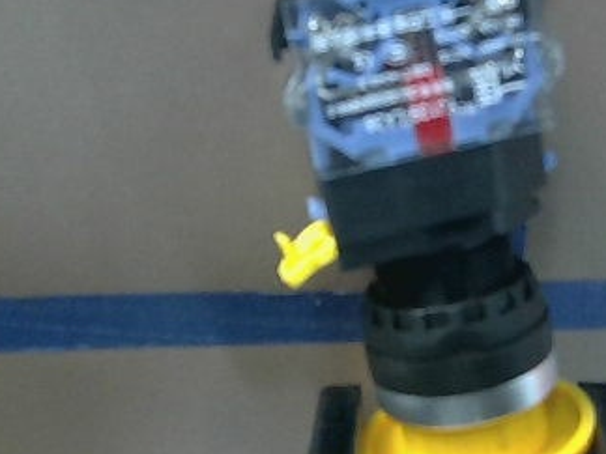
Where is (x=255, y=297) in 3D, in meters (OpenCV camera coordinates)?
(-0.008, 0.012, 0.150)

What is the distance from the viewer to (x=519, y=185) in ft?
0.395

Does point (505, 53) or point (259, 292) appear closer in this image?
point (505, 53)

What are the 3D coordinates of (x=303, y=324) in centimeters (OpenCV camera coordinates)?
(0.0, 1.7, 15.1)

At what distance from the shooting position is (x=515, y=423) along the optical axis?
12.8 centimetres

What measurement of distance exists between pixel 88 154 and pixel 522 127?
0.222ft

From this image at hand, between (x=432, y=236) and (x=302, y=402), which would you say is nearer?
(x=432, y=236)

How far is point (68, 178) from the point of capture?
143 mm

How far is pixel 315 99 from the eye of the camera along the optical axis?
0.115 meters

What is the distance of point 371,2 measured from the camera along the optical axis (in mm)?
112

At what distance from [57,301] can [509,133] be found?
79 millimetres

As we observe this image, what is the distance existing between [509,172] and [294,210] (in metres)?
0.040

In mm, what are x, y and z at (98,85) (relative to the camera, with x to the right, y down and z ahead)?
(-31, -22, 139)

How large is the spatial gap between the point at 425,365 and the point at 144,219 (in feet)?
0.169

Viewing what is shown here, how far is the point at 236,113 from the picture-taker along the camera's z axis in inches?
5.54

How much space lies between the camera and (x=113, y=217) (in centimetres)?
14.5

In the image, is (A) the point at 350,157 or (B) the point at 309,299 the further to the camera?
(B) the point at 309,299

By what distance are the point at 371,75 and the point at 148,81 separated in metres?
0.042

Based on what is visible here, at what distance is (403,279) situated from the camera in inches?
4.99

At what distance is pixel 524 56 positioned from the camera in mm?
113

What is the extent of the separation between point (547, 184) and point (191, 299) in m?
0.063
